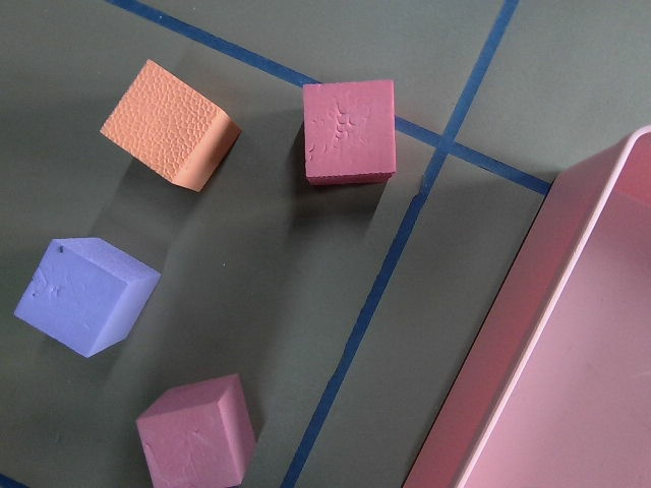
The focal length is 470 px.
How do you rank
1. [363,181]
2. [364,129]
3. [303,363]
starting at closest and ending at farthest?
[364,129]
[363,181]
[303,363]

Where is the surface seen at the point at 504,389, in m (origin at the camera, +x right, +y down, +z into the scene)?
(0.102, 0.085, 0.272)

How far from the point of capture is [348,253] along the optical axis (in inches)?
14.53

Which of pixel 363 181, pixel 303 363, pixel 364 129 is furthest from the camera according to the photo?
pixel 303 363

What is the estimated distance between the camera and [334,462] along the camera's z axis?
0.374m

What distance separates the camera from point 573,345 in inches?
14.24

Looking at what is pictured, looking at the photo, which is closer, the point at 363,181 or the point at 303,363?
the point at 363,181

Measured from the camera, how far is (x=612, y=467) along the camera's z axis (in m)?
0.362

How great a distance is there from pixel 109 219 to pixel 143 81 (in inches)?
4.75

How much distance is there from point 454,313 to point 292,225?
0.473 ft

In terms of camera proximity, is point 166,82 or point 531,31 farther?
point 531,31

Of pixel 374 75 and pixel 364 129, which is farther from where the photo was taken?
pixel 374 75

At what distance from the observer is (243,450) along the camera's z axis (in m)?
0.339

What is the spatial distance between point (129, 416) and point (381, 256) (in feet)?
0.789

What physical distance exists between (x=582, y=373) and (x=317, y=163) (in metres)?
0.259

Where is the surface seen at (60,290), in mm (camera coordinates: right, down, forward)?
(-181, 33, 320)

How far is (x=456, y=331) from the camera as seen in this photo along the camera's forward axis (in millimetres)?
367

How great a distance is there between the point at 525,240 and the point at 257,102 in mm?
234

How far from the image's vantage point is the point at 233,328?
37.4 cm

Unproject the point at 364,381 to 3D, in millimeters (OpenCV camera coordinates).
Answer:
(30, 110, 371)

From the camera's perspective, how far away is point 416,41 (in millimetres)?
363

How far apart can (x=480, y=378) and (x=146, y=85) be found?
0.975 ft

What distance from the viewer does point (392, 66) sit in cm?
36.4
